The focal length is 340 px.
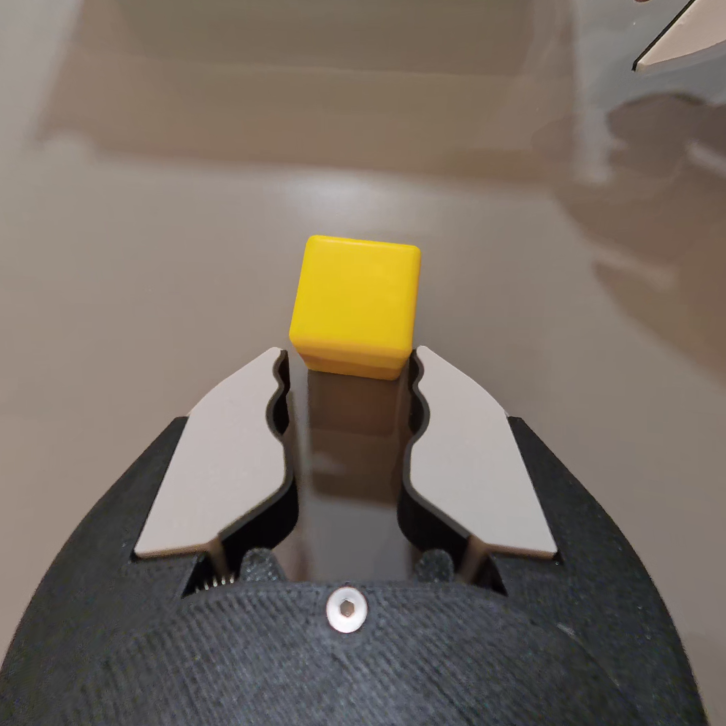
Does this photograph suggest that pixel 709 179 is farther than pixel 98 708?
Yes

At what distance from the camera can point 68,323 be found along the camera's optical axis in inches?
6.26

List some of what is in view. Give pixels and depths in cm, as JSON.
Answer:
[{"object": "tabletop", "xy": [101, 236], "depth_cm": 17.2}]

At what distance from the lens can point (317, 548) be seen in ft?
0.438

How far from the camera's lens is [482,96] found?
193 millimetres

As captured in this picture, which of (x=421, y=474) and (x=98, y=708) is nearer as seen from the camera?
(x=98, y=708)

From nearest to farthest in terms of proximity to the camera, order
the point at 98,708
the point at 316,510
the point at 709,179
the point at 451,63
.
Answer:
the point at 98,708 → the point at 316,510 → the point at 709,179 → the point at 451,63

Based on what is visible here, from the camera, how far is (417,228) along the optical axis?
172 mm

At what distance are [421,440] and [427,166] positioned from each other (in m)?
0.155

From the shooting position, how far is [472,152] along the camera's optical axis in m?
0.183

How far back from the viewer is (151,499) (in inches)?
2.65

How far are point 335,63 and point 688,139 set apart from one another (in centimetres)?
19.0

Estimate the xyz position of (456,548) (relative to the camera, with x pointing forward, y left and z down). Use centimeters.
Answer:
(6.4, -1.8, 3.6)

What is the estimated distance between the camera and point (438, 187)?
0.178 meters

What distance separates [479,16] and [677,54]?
0.127 metres

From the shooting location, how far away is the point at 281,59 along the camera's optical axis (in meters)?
0.201

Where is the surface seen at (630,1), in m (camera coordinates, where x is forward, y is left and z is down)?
(0.209, -0.153, -0.205)

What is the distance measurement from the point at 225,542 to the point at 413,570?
0.098m
